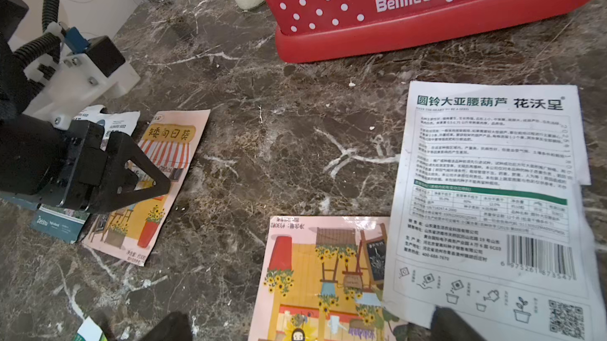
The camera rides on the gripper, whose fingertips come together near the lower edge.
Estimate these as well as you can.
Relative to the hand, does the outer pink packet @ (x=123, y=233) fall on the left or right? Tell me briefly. Left.
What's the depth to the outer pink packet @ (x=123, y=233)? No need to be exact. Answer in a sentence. The depth is 12 inches.
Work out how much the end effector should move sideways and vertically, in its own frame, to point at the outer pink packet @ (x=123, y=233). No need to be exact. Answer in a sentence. Move the gripper 8 inches to the left and 4 inches down.
